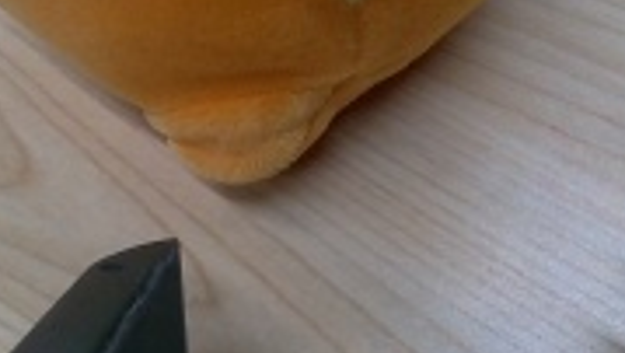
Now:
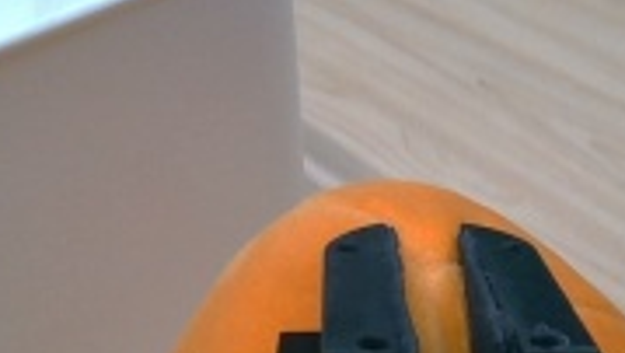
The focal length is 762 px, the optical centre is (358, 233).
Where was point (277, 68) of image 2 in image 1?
out of view
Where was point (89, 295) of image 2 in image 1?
out of view
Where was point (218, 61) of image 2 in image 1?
out of view
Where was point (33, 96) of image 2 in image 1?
out of view
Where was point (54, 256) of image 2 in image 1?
out of view
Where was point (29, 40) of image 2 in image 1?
out of view
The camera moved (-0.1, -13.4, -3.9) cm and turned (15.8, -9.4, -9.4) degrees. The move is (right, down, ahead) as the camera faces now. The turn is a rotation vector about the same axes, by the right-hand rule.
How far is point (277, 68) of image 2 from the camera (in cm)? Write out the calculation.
Same point in image 1: out of view, so can't triangulate
Depth ≈ 22.1 cm
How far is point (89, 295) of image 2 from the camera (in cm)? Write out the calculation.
Same point in image 1: out of view, so can't triangulate
Depth ≈ 21.5 cm
